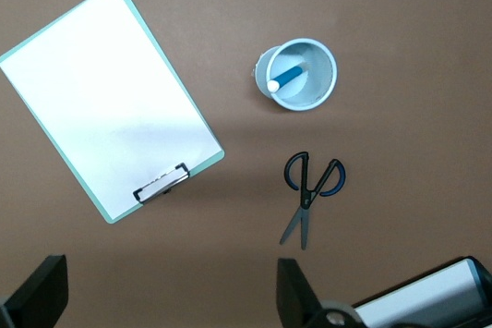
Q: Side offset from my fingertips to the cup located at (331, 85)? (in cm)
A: Right: 18.3 cm.
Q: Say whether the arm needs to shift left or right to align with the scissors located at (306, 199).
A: Right.
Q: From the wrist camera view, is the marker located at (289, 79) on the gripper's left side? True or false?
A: False.
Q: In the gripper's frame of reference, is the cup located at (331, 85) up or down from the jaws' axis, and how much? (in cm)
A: Up: 9.0 cm.
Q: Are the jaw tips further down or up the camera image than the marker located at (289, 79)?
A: Down.
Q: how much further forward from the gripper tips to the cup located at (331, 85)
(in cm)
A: Around 30.1 cm.
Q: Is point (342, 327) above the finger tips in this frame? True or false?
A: False.
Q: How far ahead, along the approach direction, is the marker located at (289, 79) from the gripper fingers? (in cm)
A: Around 36.9 cm.
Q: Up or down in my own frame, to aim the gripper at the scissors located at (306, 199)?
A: Down.
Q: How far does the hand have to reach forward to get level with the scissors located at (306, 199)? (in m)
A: Around 0.399 m.
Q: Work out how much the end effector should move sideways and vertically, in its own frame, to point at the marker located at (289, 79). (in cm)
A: Right: 14.6 cm / up: 10.0 cm.
